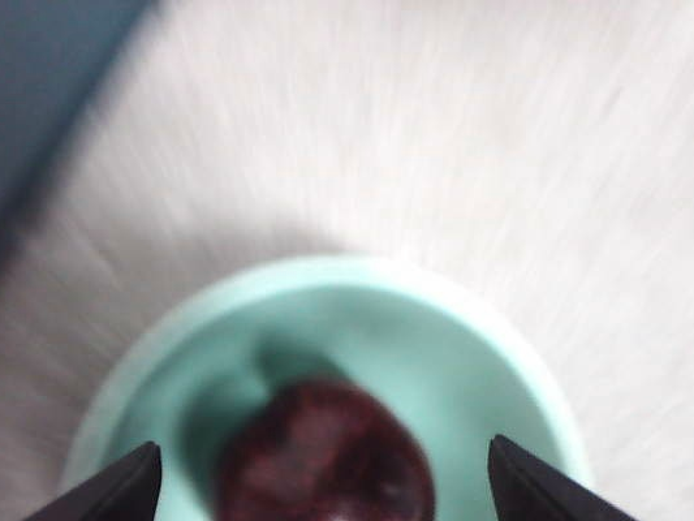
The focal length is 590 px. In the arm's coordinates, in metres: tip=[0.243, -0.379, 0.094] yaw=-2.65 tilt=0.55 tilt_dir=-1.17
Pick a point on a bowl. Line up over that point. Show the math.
Bowl: at (189, 378)
Where the gripper would land: (329, 453)
Offset right in the image ≈ -0.040 m
Offset up in the image ≈ 0.020 m
Image right, in the arm's axes = (cos(yaw), sin(yaw)) = (cos(-2.65), sin(-2.65)) = (-0.882, -0.472)
Image up, in the arm's axes = (-sin(yaw), cos(yaw)) = (0.472, -0.882)
Move = offset right · image right + offset up · image up = -0.040 · (-0.882, -0.472) + 0.020 · (0.472, -0.882) = (0.045, 0.001) m
New position = tip + move = (0.243, -0.379) + (0.045, 0.001) = (0.288, -0.378) m
Distance to move = √(0.045² + 0.001²) = 0.045 m
Lined up already (within 0.02 m)? 0.045 ≥ 0.02, so no
